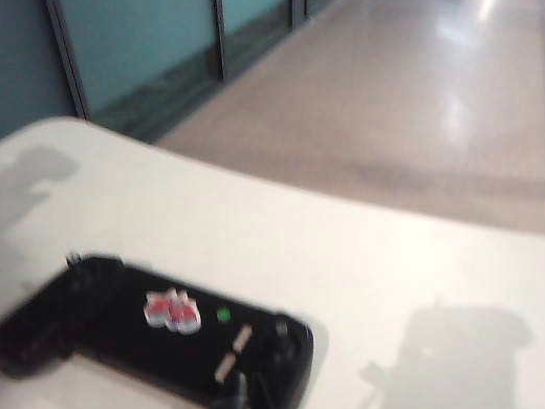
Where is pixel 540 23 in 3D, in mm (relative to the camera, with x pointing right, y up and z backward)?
(1820, 1229, -3165)

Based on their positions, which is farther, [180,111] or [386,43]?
[386,43]

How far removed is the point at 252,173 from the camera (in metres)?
1.804

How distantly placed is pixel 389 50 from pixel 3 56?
7.021ft

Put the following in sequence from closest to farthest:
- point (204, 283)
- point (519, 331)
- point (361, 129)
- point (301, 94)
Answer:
point (519, 331)
point (204, 283)
point (361, 129)
point (301, 94)

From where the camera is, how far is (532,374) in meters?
0.341

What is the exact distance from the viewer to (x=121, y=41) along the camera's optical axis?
169.2 cm

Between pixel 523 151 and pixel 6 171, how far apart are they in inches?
73.66

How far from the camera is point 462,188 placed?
1698 mm

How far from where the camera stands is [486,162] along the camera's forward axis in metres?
1.828

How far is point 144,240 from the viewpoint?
471 millimetres

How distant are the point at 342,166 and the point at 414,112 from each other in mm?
586

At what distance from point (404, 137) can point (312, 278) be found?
168.8cm

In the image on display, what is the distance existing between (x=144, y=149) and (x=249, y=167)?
1.236 m

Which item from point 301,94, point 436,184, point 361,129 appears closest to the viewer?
point 436,184

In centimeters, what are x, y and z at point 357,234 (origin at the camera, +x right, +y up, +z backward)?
(8.5, -3.0, -47.0)

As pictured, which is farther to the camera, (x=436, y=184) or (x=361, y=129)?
(x=361, y=129)

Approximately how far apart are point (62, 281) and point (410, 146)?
1.748 meters

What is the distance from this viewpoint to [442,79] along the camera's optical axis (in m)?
2.462

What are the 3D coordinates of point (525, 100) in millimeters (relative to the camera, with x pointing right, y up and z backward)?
(1218, 502, -2252)

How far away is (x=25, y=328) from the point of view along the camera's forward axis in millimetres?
341

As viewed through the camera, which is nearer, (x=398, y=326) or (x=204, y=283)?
(x=398, y=326)

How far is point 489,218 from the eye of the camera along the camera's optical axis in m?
1.559
